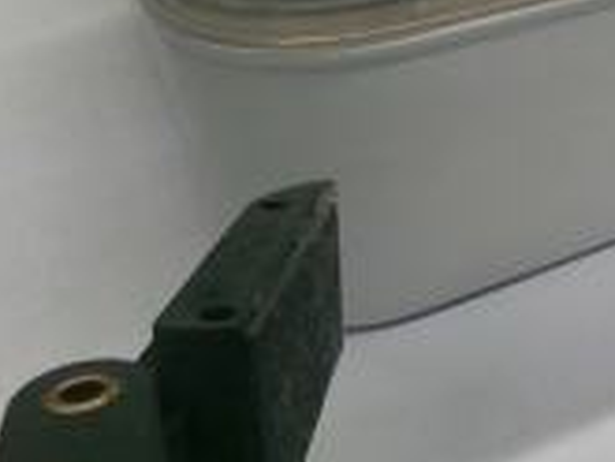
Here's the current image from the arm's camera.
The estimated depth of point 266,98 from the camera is 0.150m.
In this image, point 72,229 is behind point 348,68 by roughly 0.099m.
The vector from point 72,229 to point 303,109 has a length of 0.114m.
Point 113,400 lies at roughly 0.072m from the camera.
